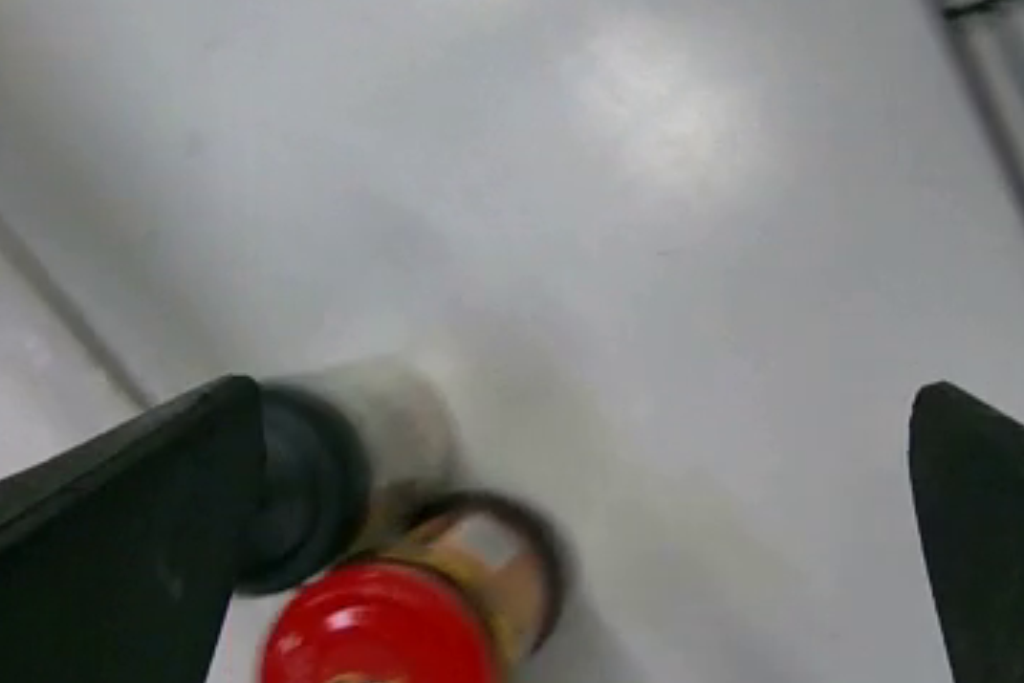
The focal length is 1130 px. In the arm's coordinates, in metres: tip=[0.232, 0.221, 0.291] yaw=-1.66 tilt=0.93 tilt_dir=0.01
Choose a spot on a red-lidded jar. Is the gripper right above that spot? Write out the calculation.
Red-lidded jar: at (391, 655)
Going straight down, the gripper lands at: (708, 352)
Gap right in the picture: about -0.075 m
Gap up in the picture: about -0.078 m
Picture right, in the arm's axes = (cos(yaw), sin(yaw)) = (cos(-1.66), sin(-1.66)) = (-0.089, -0.996)
Picture up, in the arm's axes = (-sin(yaw), cos(yaw)) = (0.996, -0.089)
Move = gap right * picture right + gap up * picture up = -0.075 * (-0.089, -0.996) + (-0.078) * (0.996, -0.089) = (-0.071, 0.082) m
Target = tip + move = (0.232, 0.221) + (-0.071, 0.082) = (0.161, 0.303) m
Distance to move = sqrt((-0.071)^2 + 0.082^2) = 0.108 m
Lined up (within 0.02 m)? 0.108 >= 0.02, so no
